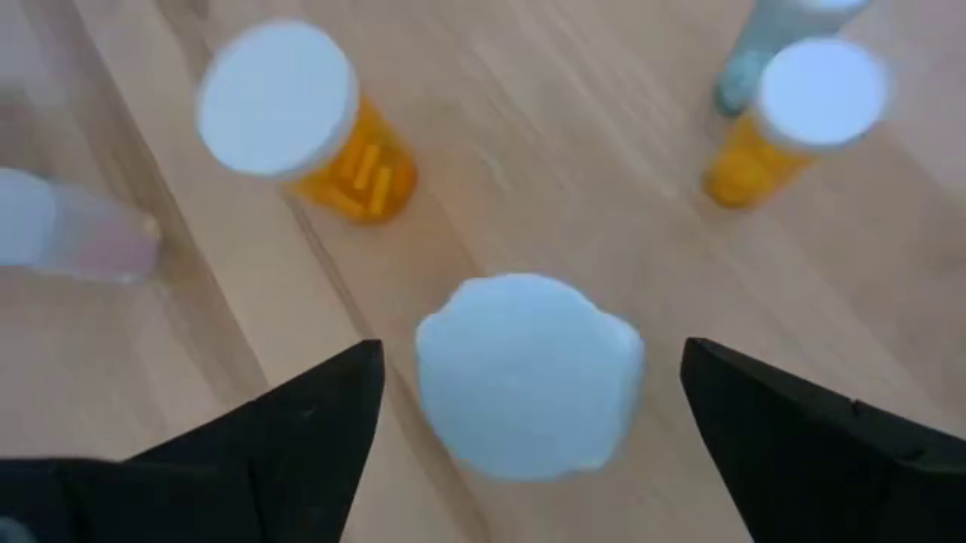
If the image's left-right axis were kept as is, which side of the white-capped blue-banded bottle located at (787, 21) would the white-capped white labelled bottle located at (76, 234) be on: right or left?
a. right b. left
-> b. left
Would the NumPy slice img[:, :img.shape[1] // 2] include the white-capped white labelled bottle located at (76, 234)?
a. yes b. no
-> a. yes
